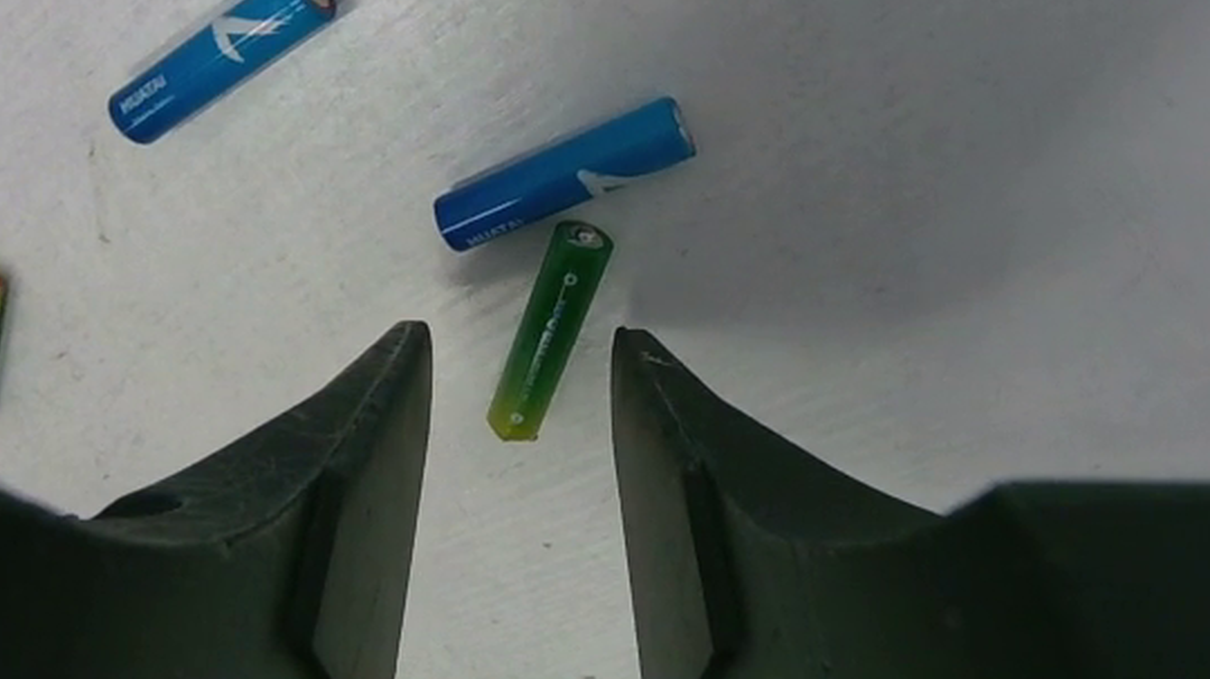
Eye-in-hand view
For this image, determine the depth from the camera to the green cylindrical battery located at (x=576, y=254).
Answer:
144 millimetres
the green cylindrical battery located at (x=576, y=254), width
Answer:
10 millimetres
